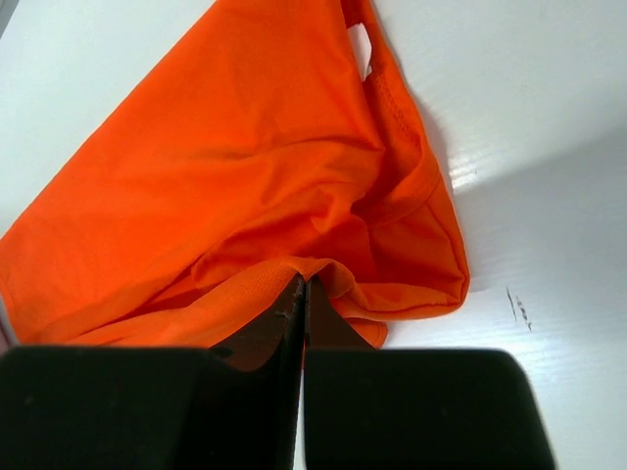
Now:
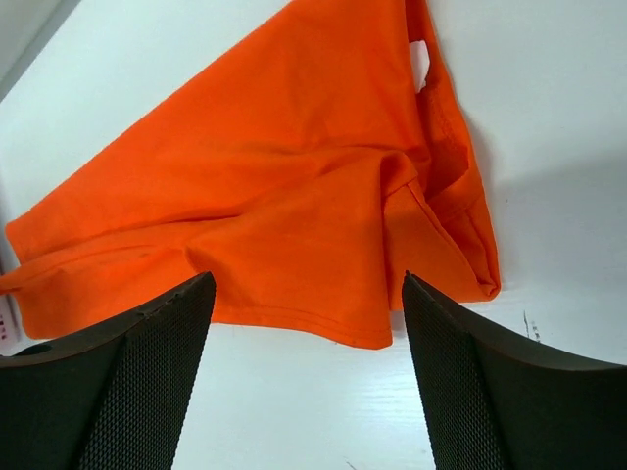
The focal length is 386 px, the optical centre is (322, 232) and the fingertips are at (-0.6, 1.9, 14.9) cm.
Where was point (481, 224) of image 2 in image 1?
[443, 215]
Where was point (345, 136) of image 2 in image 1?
[297, 132]
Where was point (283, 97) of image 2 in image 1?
[229, 97]
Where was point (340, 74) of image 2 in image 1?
[283, 69]
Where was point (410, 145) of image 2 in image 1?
[362, 136]
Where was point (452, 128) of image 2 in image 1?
[403, 115]
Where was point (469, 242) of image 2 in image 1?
[433, 235]
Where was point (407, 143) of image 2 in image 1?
[358, 134]
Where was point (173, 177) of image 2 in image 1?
[135, 191]
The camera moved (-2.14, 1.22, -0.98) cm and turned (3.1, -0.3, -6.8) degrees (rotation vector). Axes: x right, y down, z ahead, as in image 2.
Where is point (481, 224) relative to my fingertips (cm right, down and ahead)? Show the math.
Same point in image 1: (443, 215)
Lens distortion: small
Corrected for the turn = (443, 215) rotated by (-3.1, 0.3, 6.8) degrees = (445, 250)
Shift in x = 445 − 481 = -36 px
Pixels from centre = 445 − 322 = 123 px
Depth = (focal length × move right − pixels from centre × move ahead) ÷ shift = (386 × (-2.14) − 123 × (-0.98)) ÷ (-36) = (-826.04 − (-120.54)) ÷ (-36) = -705.5 ÷ (-36) = 19.6 cm
Right of the camera = (x − centre x) × depth ÷ focal length = (481 − 322) × 19.6 ÷ 386 = 8.1 cm
Down from the camera = (y − centre y) × depth ÷ focal length = (224 − 232) × 19.6 ÷ 386 = -0.4 cm
From the fingertips = (right, down, depth) − fingertips = (8.1, -0.4, 19.6) − (-0.6, 1.9, 14.9) = (8.7, -2.3, 4.7) cm
Between the fingers? no
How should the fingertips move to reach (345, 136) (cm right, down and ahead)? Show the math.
Same point in image 1: (297, 132)
Lens distortion: small
Corrected for the turn = (297, 132) rotated by (-3.1, 0.3, 6.8) degrees = (310, 152)
Shift in x = 310 − 345 = -35 px
Pixels from centre = 310 − 322 = -12 px
Depth = (focal length × move right − pixels from centre × move ahead) ÷ shift = (386 × (-2.14) − (-12) × (-0.98)) ÷ (-35) = (-826.04 − 11.76) ÷ (-35) = -837.8 ÷ (-35) = 23.9 cm
Right of the camera = (x − centre x) × depth ÷ focal length = (345 − 322) × 23.9 ÷ 386 = 1.4 cm
Down from the camera = (y − centre y) × depth ÷ focal length = (136 − 232) × 23.9 ÷ 386 = -5.9 cm
From the fingertips = (right, down, depth) − fingertips = (1.4, -5.9, 23.9) − (-0.6, 1.9, 14.9) = (2.0, -7.8, 9.0) cm
Between the fingers? no
